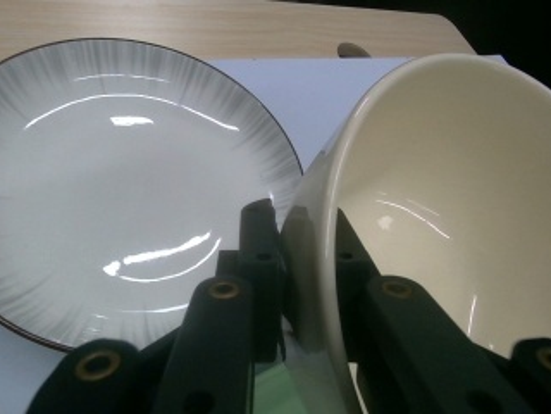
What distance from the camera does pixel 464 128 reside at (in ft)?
0.390

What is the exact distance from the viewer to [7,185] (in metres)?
0.174

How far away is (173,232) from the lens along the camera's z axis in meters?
0.203

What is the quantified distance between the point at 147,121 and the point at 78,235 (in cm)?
8.1

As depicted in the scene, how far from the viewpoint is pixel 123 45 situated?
21.6 centimetres

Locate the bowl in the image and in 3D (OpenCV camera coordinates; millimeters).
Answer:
(482, 214), at (72, 3, 134)

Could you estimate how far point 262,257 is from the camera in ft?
0.260

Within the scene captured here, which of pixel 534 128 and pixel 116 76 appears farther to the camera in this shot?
pixel 116 76

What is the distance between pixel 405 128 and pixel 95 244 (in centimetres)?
15.1

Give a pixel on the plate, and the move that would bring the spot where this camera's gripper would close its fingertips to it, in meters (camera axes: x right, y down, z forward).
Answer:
[102,207], offset (-0.094, -0.007, 0.078)

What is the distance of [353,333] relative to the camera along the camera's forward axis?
0.071m

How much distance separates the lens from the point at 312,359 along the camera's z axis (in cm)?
7.5

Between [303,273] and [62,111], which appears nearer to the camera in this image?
[303,273]

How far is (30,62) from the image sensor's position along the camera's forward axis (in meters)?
0.187

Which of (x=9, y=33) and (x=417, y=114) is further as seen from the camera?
(x=9, y=33)

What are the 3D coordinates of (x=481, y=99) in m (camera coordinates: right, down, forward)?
(0.057, -0.030, 0.108)

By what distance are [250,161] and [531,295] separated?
16.2 cm

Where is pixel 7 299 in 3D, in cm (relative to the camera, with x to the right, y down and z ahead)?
(-10.7, 3.7, 14.2)

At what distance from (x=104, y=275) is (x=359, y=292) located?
14.5 centimetres
